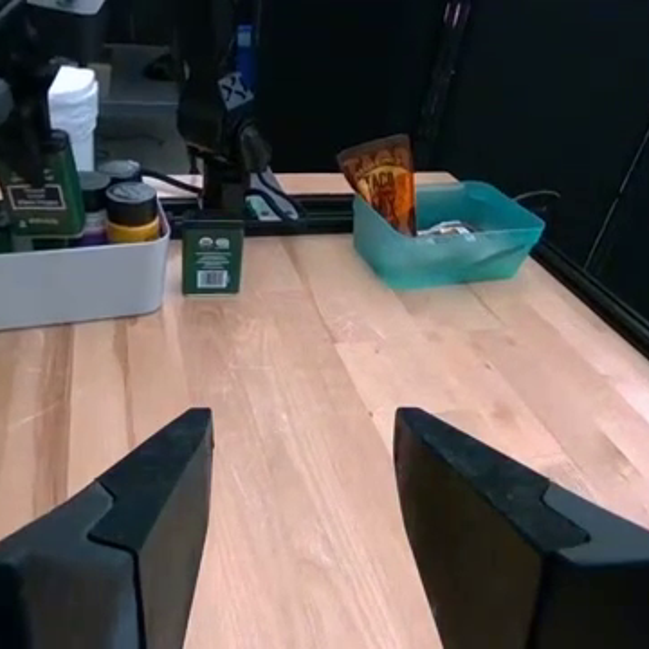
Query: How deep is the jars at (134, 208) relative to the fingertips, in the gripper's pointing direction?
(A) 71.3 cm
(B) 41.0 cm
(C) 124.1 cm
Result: (B)
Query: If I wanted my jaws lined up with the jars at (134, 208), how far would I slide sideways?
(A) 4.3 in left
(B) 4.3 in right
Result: (A)
